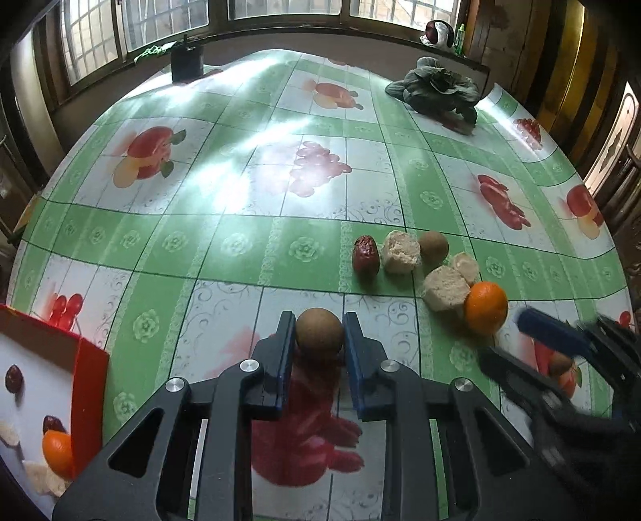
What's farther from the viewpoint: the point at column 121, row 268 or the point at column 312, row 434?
The point at column 121, row 268
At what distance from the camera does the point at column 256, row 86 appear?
About 0.284 meters
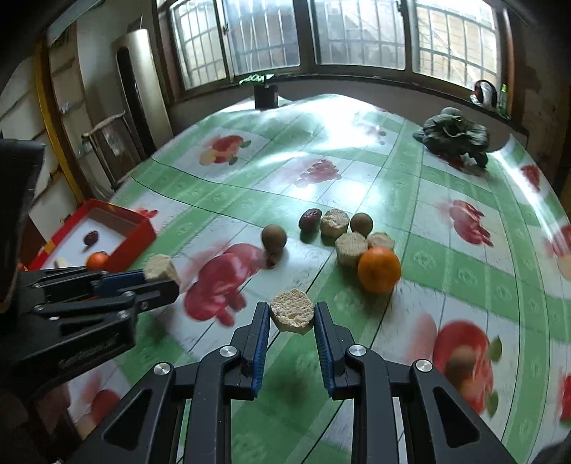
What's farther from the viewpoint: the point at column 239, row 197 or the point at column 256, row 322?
The point at column 239, row 197
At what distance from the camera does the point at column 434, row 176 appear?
About 0.273 meters
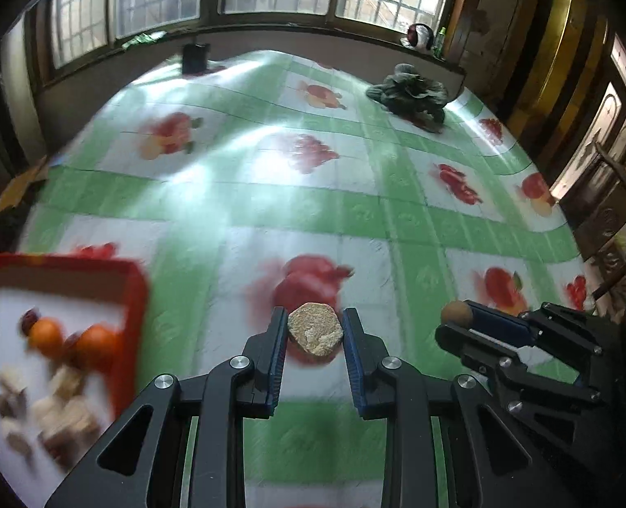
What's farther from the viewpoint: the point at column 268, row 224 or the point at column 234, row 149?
The point at column 234, row 149
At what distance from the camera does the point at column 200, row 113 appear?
About 0.288 meters
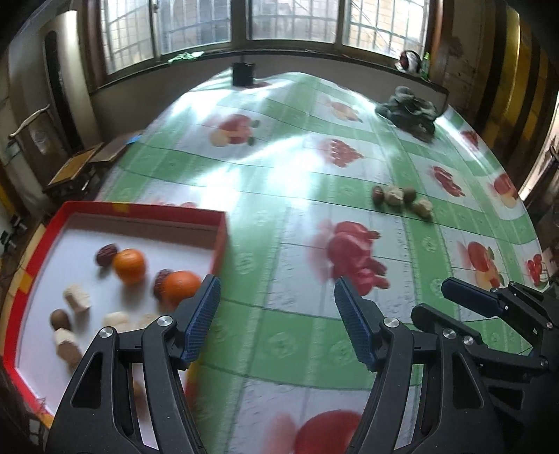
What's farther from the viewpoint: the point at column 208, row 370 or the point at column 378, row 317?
The point at column 208, row 370
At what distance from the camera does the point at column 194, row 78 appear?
About 1.087 meters
